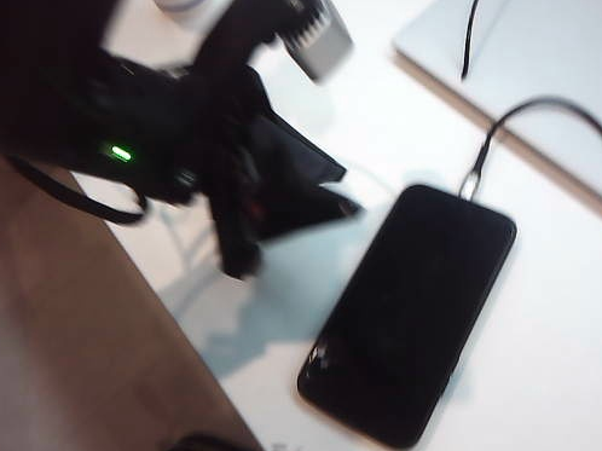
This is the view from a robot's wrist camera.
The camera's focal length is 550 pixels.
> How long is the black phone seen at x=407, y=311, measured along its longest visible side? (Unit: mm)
161 mm.
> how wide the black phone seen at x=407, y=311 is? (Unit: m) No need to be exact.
0.08 m.
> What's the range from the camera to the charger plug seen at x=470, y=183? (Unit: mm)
374 mm.
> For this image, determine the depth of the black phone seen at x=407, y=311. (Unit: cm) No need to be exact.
34 cm.
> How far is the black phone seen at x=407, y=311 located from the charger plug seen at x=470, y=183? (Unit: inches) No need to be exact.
4 in.
